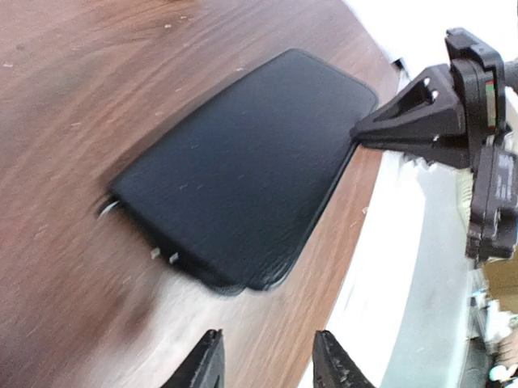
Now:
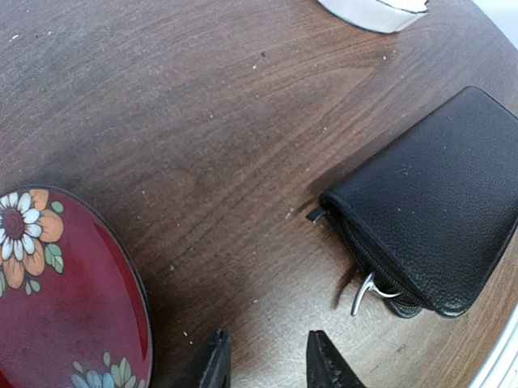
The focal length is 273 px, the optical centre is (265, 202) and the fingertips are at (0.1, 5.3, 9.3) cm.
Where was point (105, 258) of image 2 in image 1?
out of view
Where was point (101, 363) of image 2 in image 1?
out of view
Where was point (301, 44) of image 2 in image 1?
[66, 25]
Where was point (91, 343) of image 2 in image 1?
out of view
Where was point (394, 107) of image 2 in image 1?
[168, 82]
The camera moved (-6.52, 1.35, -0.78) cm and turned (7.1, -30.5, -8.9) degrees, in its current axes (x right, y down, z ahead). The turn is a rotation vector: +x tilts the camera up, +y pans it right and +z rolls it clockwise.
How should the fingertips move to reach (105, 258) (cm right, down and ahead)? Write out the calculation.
Match in image 1: out of view, so can't triangulate
Depth ≈ 12.2 cm
Right of the camera ≈ -8.3 cm
Down from the camera ≈ 2.9 cm
Offset = (right, down, depth) - fingertips = (-8.3, 2.9, 12.2) - (0.1, 5.3, 9.3) = (-8.4, -2.4, 2.9) cm
Would closing now pinch that exact spot? no
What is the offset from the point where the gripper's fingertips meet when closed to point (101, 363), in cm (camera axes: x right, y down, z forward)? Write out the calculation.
Match in image 1: out of view, so can't triangulate
Depth ≈ 11.4 cm
Right of the camera ≈ -9.1 cm
Down from the camera ≈ 8.9 cm
Offset = (right, down, depth) - fingertips = (-9.1, 8.9, 11.4) - (0.1, 5.3, 9.3) = (-9.2, 3.6, 2.1) cm
Would closing now pinch that exact spot? no
